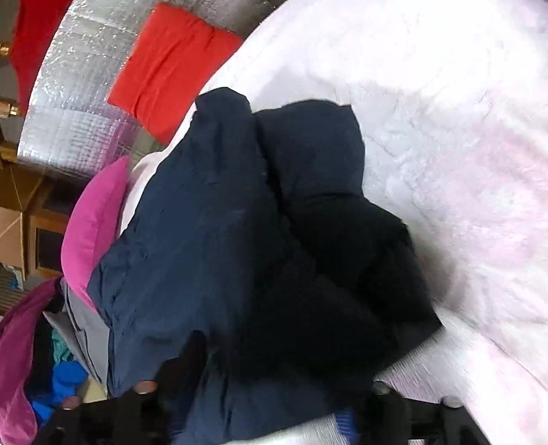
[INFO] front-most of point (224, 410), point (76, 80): Point (224, 410).
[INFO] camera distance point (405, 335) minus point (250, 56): -345 mm.
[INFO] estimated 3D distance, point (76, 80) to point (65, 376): 1019 mm.
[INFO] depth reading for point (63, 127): 723 mm.
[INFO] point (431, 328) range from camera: 95 mm.
